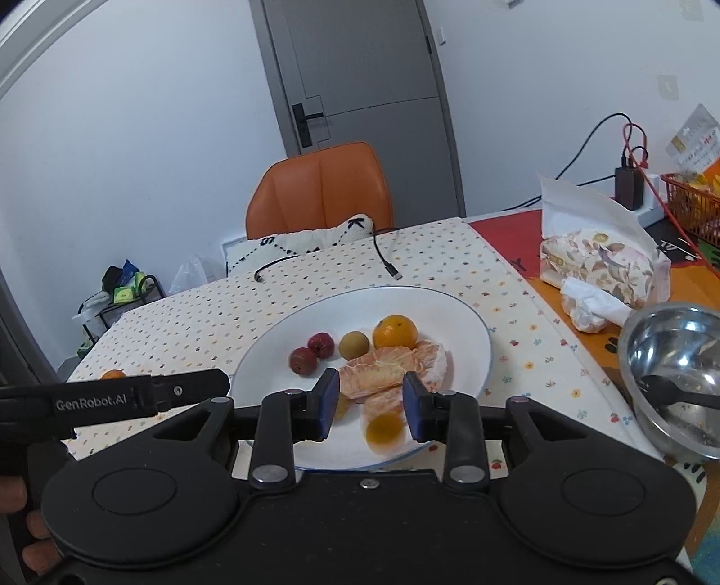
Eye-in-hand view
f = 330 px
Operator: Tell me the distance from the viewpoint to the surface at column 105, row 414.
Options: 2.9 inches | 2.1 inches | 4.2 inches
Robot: 4.2 inches
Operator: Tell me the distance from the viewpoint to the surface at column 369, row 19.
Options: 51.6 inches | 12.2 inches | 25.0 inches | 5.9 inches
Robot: 51.6 inches
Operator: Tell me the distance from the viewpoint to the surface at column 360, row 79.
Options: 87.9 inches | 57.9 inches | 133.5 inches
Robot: 57.9 inches
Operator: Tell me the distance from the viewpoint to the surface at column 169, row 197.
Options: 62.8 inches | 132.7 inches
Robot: 62.8 inches
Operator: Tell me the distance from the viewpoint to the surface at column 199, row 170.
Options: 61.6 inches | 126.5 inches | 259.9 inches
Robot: 61.6 inches
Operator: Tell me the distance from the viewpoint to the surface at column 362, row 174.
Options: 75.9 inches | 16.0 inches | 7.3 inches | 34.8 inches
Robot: 34.8 inches
